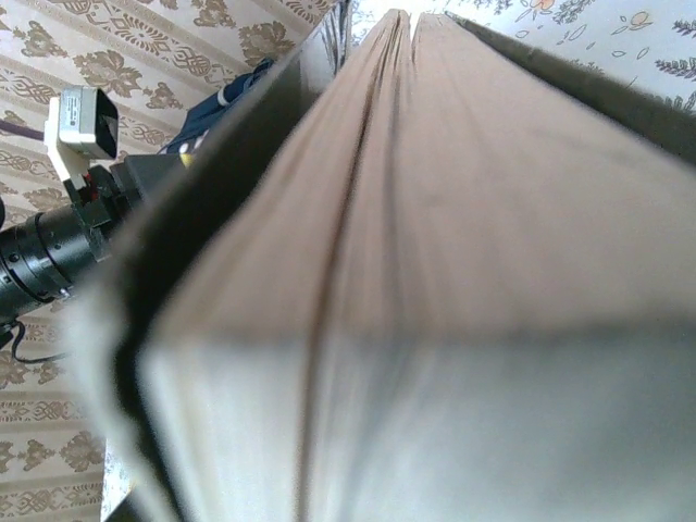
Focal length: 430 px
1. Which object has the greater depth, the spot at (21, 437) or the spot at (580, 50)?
the spot at (21, 437)
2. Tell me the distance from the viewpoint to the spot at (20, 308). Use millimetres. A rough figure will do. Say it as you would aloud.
two hundred seventy-seven millimetres
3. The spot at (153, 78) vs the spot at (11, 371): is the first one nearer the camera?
yep
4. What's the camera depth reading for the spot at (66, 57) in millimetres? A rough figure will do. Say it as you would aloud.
four hundred eighty-eight millimetres
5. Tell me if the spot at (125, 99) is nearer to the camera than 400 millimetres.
nope
